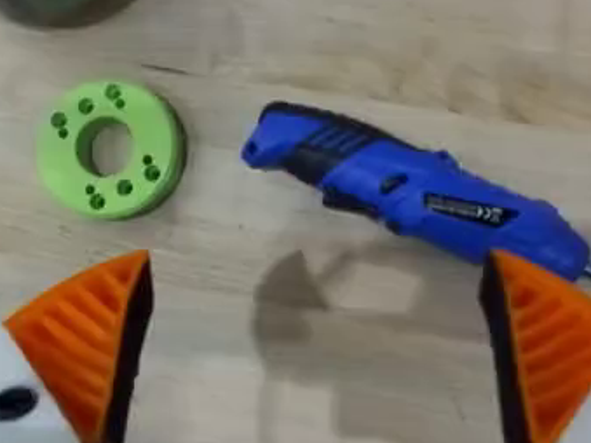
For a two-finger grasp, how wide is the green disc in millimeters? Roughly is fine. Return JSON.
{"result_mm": 91}
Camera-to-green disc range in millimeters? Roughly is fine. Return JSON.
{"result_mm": 389}
